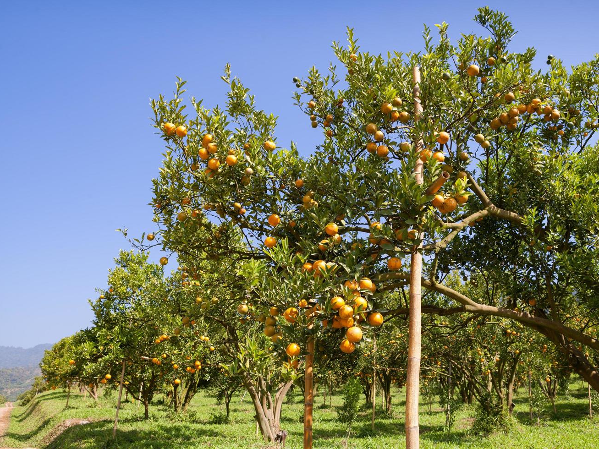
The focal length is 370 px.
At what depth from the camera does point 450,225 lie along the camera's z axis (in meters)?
3.75

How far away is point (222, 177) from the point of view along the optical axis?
12.8ft

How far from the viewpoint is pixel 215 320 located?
8310 mm

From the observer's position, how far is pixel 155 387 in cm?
1978

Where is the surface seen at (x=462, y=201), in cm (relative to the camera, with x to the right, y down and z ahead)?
(136, -19, 307)

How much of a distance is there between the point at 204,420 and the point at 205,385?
6.20 meters

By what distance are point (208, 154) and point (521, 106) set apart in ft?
11.6

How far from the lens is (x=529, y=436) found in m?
13.1

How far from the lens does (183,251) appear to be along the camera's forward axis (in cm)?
468

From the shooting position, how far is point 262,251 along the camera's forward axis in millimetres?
4157

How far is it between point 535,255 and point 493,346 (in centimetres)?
1050

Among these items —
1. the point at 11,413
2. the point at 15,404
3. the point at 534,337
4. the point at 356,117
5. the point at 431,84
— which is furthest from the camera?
the point at 15,404

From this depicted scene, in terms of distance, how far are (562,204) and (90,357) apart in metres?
13.4

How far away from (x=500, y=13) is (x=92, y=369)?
45.8 feet

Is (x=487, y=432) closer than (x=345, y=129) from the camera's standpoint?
No

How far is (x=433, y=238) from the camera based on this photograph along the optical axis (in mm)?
3227

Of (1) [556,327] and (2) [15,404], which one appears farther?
(2) [15,404]

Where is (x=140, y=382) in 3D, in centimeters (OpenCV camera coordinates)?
(-679, 675, 1622)

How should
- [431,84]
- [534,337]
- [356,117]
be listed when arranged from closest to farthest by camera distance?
[431,84], [356,117], [534,337]

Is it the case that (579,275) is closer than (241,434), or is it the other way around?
(579,275)

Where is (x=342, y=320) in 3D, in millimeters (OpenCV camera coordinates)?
(306, 676, 2632)

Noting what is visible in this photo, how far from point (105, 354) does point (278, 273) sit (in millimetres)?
11779

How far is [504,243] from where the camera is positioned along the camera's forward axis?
544 centimetres
